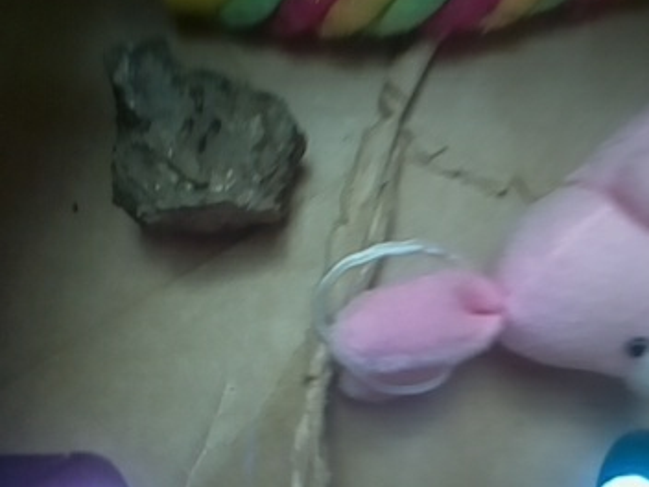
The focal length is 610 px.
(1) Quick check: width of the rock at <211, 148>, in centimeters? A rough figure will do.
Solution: approximately 3cm
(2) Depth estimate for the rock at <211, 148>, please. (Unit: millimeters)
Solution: approximately 107mm
